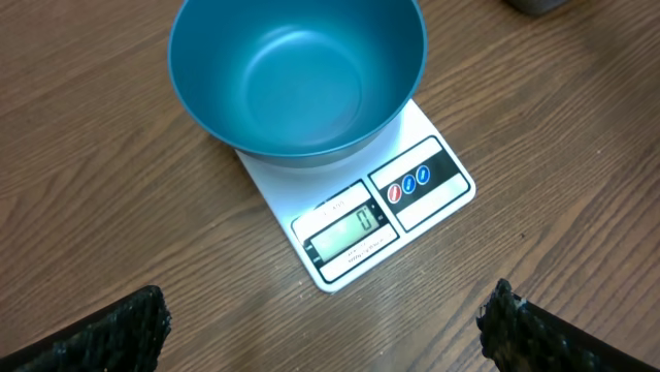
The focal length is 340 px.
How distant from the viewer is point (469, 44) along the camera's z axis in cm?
33.4

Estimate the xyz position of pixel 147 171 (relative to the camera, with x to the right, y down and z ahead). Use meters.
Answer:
(-0.164, -0.014, 0.297)

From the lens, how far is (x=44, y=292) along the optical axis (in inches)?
10.45

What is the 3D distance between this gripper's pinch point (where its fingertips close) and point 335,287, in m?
0.161

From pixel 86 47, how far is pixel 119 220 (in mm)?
196

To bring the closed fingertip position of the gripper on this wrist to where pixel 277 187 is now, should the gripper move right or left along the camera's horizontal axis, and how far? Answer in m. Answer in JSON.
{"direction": "left", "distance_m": 0.042}

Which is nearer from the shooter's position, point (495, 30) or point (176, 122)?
point (176, 122)

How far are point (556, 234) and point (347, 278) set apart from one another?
0.178 m

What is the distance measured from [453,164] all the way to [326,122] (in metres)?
0.110

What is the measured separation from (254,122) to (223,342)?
0.561ft

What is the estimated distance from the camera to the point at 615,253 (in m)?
0.269

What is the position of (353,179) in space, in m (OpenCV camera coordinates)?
(0.017, -0.006, 0.269)

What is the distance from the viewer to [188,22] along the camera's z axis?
0.227 meters

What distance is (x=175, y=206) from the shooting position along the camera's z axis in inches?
11.27

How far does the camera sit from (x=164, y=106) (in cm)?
31.7

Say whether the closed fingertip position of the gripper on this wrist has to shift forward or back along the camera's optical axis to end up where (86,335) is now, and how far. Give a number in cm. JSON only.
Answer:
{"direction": "back", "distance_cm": 3.0}

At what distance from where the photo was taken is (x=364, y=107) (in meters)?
0.266

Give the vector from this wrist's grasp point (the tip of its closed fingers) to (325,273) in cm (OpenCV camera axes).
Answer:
(-0.4, 3.1, 15.7)

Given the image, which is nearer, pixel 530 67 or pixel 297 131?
pixel 297 131

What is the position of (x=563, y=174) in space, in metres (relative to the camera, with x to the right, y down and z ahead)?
(0.203, -0.011, 0.290)

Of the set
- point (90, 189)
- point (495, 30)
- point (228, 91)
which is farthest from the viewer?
point (495, 30)

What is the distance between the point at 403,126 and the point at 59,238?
0.305 m

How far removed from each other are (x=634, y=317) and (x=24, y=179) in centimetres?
52.0

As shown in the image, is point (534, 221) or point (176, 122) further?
point (176, 122)

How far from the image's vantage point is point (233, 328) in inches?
10.06

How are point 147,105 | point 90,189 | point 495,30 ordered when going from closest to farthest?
point 90,189 → point 147,105 → point 495,30

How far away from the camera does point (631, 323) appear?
0.830ft
